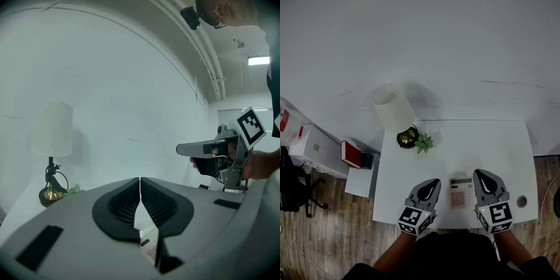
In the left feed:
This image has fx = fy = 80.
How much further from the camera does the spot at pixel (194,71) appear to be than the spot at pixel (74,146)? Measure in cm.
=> 108.1 cm
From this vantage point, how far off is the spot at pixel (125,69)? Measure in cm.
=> 48.1 cm
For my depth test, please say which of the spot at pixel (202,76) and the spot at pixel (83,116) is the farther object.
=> the spot at pixel (202,76)
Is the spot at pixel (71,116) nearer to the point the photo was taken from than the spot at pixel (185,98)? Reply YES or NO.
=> YES
